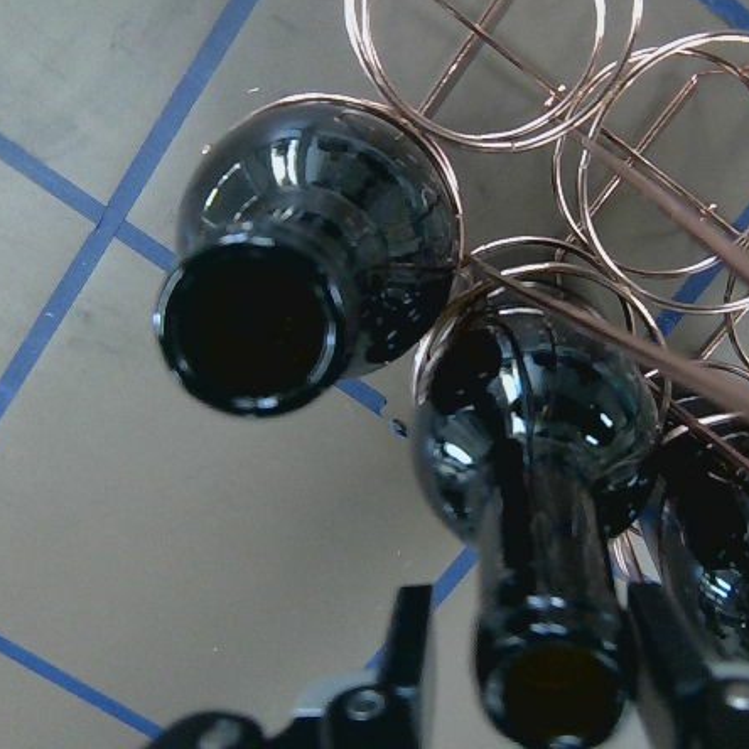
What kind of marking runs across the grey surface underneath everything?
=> Crossing blue lines
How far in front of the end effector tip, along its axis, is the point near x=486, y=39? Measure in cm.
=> 19.1
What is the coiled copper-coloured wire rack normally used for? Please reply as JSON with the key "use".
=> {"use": "holding bottles"}
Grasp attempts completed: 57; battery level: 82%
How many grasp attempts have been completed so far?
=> 57 grasp attempts have been completed so far.
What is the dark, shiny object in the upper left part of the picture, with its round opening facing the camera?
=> A dark glass bottle
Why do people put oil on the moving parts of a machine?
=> Oil reduces friction, so the parts move smoothly and wear out more slowly.
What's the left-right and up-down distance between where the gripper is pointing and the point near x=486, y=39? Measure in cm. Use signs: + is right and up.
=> [-0.7, +17.3]
